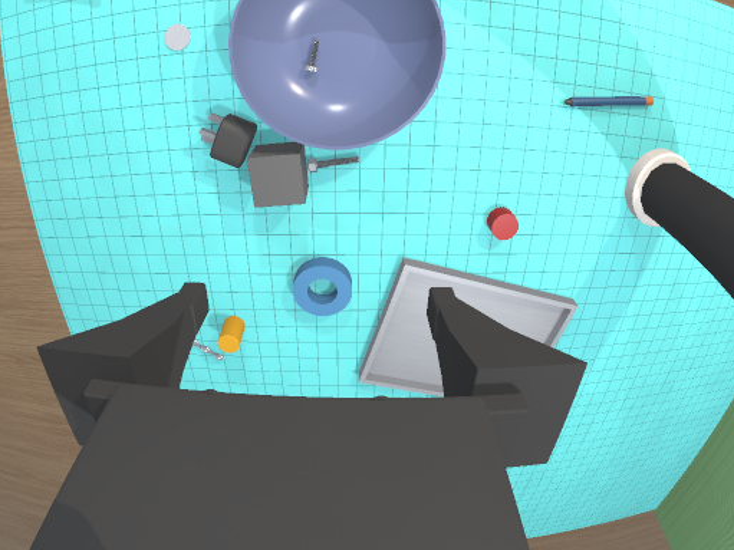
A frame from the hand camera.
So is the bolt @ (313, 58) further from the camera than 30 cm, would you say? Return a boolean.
True
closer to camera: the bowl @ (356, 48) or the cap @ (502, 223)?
That would be the bowl.
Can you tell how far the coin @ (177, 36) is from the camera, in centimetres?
I'd estimate 36.0 cm.
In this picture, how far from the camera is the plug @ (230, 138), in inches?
Maybe 15.1 in.
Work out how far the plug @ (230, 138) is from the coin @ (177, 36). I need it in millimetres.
Roughly 114 mm.
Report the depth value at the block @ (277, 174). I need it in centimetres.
The block @ (277, 174) sits about 39.1 cm away.
